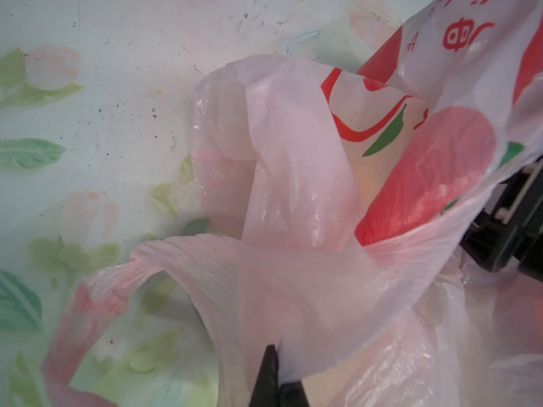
Depth to pixel (127, 137), please. Answer: 203 millimeters.
How far away does pixel (178, 71) sit from the point where this was shot? Answer: Approximately 237 millimeters.
Could you estimate how far pixel (22, 16) is from the camera? Answer: The camera is 213 millimeters from pixel (22, 16).
What's the camera's distance to pixel (178, 139)? Answer: Somewhere near 214 millimeters.
How far from the camera would you say pixel (122, 170) is? Answer: It's 192 millimeters away.
How far is pixel (112, 218) from me, looking through this camera? Answer: Roughly 179 millimeters.
Camera distance of pixel (60, 316)? Answer: Looks like 152 millimeters.
distance from pixel (178, 139) to pixel (60, 316)? Answer: Approximately 150 millimeters.
